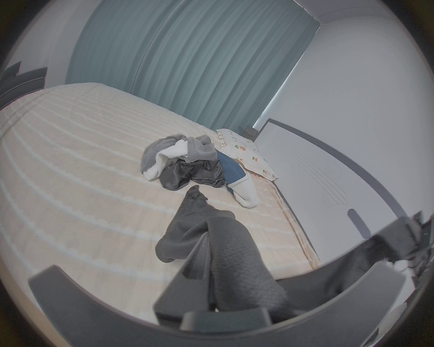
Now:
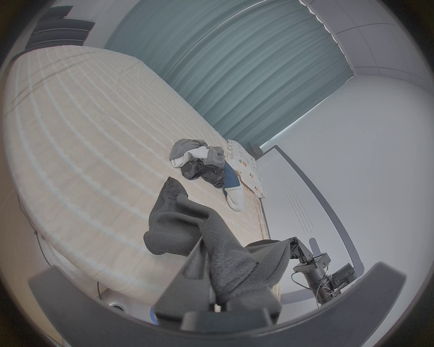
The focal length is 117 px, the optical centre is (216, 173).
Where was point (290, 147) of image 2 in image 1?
[285, 115]
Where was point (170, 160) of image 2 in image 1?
[142, 173]
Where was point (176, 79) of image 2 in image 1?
[142, 88]
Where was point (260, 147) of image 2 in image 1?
[253, 126]
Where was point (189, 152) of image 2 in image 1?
[161, 153]
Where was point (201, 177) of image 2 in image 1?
[192, 182]
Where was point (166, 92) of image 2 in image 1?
[132, 102]
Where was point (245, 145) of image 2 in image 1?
[237, 130]
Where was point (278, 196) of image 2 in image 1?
[293, 172]
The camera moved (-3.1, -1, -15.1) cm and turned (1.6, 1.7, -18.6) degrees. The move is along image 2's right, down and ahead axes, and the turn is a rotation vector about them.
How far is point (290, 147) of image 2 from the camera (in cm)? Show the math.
In image 1: (285, 115)
Lens distortion: too large to triangulate
Depth ≈ 117.7 cm
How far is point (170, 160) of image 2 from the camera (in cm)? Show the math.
In image 1: (142, 173)
Lens distortion: too large to triangulate
Depth ≈ 46.1 cm
